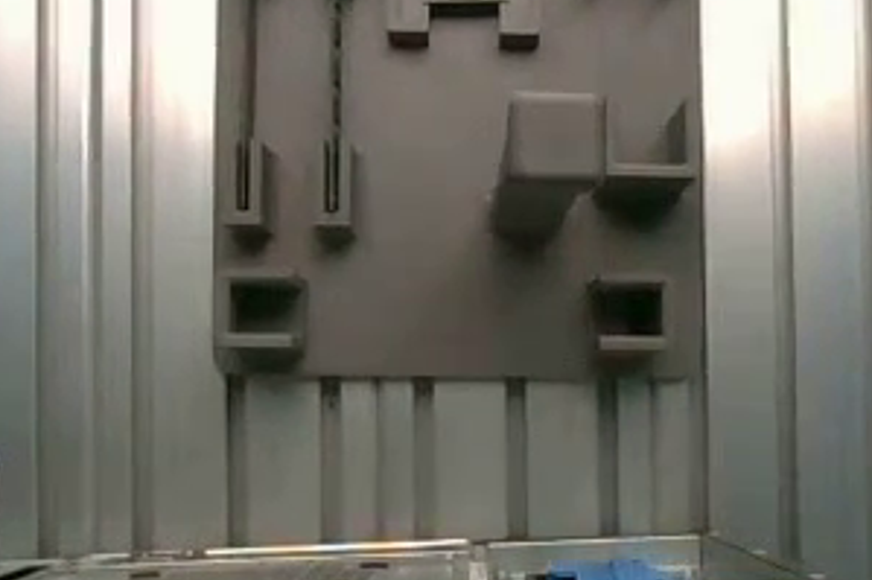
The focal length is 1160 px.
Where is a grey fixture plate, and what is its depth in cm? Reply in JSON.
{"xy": [368, 263], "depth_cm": 48.9}
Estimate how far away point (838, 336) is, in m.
0.51
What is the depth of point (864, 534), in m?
0.51
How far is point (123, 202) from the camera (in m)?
0.49
